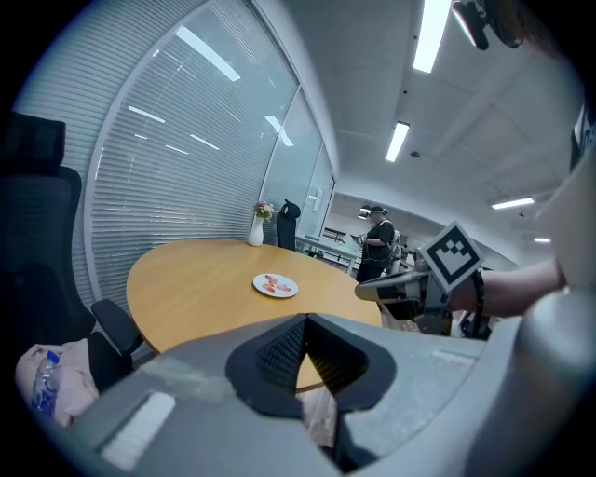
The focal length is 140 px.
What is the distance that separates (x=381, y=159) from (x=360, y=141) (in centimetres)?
92.1

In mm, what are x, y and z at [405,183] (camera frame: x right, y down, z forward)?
(2955, -1552, 3232)

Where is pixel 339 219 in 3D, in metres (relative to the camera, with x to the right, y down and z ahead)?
(1.301, -0.657, 4.471)

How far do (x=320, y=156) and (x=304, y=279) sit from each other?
229.6 centimetres

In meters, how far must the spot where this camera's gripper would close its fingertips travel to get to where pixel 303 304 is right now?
0.32

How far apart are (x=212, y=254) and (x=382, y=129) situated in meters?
3.77

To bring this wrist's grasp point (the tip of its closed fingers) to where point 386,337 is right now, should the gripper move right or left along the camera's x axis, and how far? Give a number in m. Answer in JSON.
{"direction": "right", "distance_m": 0.040}

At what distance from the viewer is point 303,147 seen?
1592mm

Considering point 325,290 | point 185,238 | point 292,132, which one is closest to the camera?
point 325,290

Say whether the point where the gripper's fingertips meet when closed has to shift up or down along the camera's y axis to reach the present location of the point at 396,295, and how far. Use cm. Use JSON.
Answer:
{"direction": "down", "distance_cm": 2.8}

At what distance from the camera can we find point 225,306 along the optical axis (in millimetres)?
290

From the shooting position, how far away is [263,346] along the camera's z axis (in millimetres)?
60

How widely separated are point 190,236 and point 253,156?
0.74m

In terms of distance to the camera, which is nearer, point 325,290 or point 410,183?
point 325,290

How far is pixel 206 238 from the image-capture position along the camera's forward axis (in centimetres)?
80.1

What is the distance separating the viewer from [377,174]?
3478mm

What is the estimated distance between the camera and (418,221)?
3.64 m

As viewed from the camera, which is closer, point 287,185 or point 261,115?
point 261,115

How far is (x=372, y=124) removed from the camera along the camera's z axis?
2338 millimetres

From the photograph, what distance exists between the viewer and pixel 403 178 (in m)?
3.24

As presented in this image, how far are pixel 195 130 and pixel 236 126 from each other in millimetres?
297

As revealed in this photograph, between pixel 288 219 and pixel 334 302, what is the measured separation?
1.12 metres

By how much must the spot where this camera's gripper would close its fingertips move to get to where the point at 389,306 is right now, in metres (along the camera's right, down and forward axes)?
(0.148, 0.062, 0.095)

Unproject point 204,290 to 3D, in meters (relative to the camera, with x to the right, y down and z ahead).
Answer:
(-0.252, 0.135, 0.319)

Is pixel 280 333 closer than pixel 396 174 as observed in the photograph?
Yes

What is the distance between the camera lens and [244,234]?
116.3cm

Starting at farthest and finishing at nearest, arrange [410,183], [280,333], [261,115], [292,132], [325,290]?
1. [410,183]
2. [292,132]
3. [261,115]
4. [325,290]
5. [280,333]
